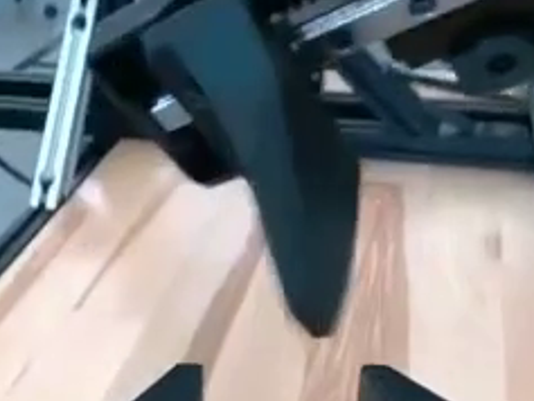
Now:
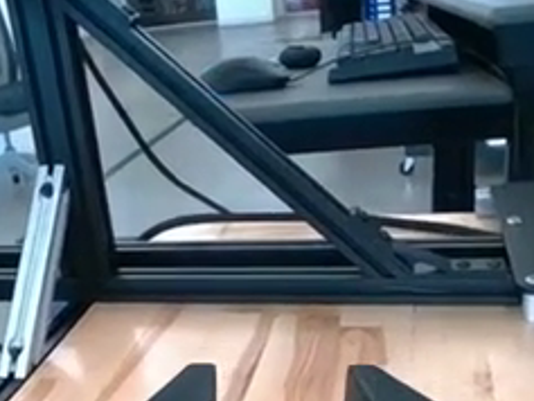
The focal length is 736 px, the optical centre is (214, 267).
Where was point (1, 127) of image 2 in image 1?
out of view
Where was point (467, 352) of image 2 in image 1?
[480, 215]
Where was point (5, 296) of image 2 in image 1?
[31, 126]
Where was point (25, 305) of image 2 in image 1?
[57, 138]
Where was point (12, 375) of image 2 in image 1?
[43, 205]
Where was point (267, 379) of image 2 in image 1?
hidden
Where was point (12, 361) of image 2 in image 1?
[43, 192]
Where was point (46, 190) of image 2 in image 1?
[78, 22]
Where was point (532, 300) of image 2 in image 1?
out of view
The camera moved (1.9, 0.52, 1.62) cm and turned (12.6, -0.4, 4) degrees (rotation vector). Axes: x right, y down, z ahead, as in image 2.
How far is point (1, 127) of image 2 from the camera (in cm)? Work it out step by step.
In image 1: out of view, so can't triangulate
Depth by eye: about 359.3 cm
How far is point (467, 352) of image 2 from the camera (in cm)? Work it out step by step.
In image 1: (480, 215)
Lens distortion: small
With the camera's turn undone = (480, 215) rotated by (-12.6, 0.4, -4) degrees = (489, 359)
Disparity in x = 489 - 467 = 22 px
Pixels from centre = 489 - 214 = 275 px
Depth = (focal length * move right - pixels from centre * move ahead) / disparity = (736 * 1.9 - 275 * 1.62) / 22 = (1398.4 - 445.5) / 22 = 952.9 / 22 = 43.3 cm
